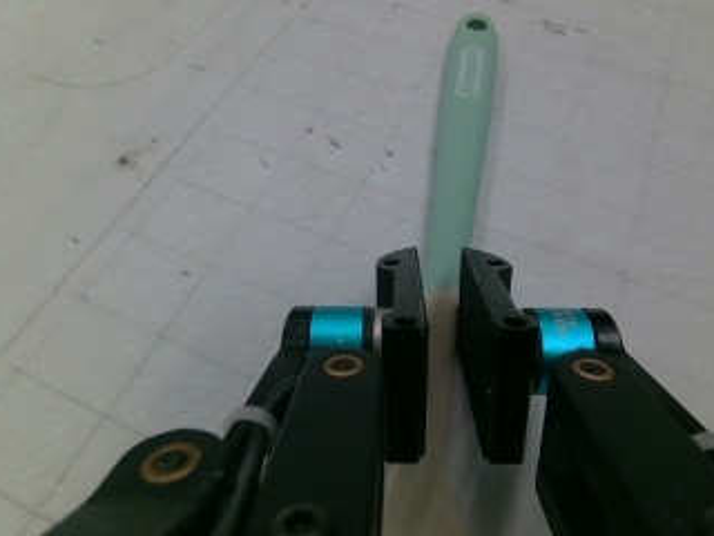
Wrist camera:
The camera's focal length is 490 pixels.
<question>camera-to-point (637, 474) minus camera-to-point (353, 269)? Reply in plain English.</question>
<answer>I'd say -73 mm.</answer>
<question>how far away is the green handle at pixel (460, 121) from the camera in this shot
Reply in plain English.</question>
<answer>Looks like 140 mm.</answer>
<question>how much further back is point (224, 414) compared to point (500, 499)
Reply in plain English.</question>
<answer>Just about 23 mm.</answer>
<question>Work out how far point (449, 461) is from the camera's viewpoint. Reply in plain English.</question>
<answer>Depth: 85 mm.</answer>
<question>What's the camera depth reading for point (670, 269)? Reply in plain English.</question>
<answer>It's 118 mm away.</answer>
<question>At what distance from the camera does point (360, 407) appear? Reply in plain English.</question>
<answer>62 mm, roughly.</answer>
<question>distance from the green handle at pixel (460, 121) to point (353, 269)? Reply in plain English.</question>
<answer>Roughly 56 mm in a straight line.</answer>
